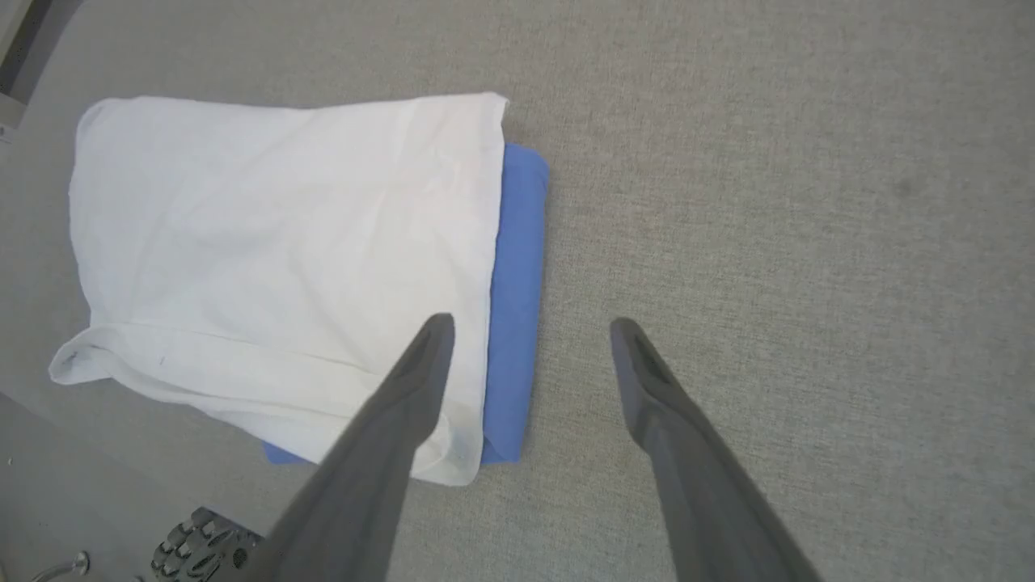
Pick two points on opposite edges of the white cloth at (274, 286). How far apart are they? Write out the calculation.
True size ≈ 18.9 cm
Endpoints: (263, 439), (288, 109)
Size in the image = sqrt((288 - 263)^2 + (439 - 109)^2) = 331 px
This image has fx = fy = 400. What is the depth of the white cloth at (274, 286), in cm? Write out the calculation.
Depth = focal length * true size / size in the image = 400 * 18.9 / 331 = 22.8 cm
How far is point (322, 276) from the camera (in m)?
0.21
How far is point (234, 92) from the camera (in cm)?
29.7
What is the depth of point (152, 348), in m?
0.23
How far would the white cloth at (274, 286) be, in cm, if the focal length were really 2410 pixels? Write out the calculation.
Depth = focal length * true size / size in the image = 2410 * 18.9 / 331 = 137.6 cm
